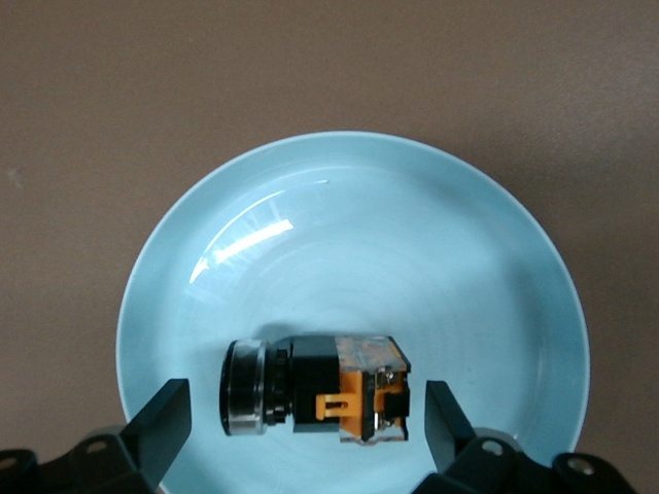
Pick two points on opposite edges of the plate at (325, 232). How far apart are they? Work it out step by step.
Physical span ≈ 17.8 cm
Opposite edges: (120, 312), (582, 312)
Span in pixels = 582 - 120 = 462 px
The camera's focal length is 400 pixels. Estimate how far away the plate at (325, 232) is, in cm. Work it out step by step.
Depth = focal length × physical span / span in pixels = 400 × 17.8 / 462 = 15.4 cm
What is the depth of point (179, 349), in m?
0.174
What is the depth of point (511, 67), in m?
0.158
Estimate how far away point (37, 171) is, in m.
0.180
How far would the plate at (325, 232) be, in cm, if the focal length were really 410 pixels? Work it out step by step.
Depth = focal length × physical span / span in pixels = 410 × 17.8 / 462 = 15.8 cm
